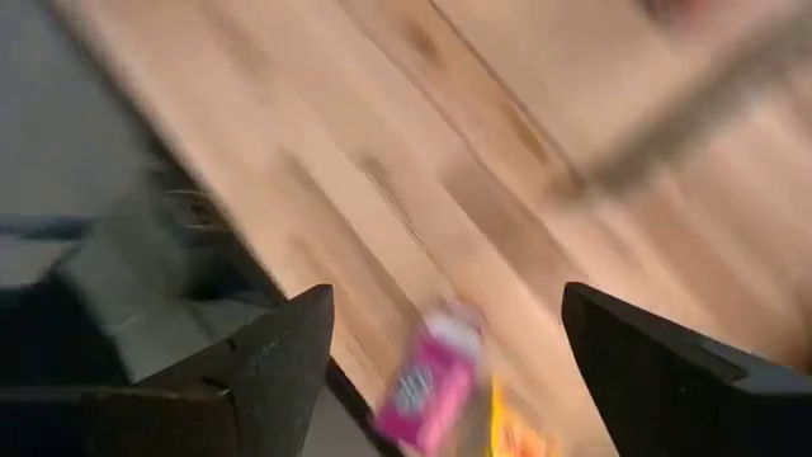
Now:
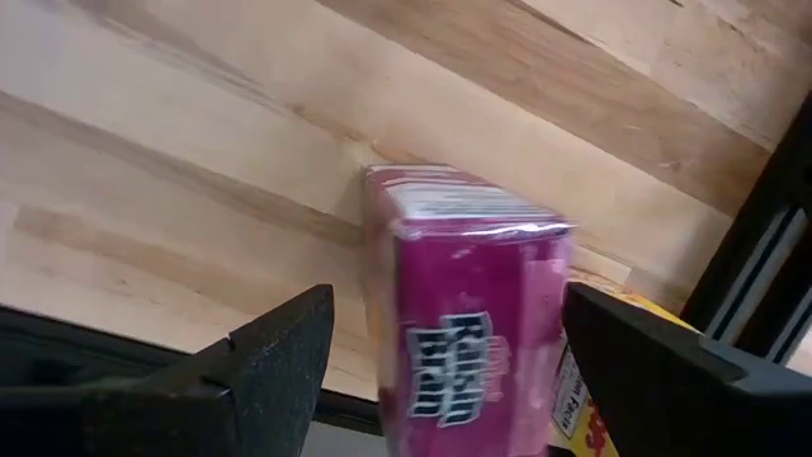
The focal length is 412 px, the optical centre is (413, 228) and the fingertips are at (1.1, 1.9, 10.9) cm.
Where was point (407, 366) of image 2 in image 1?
[397, 375]
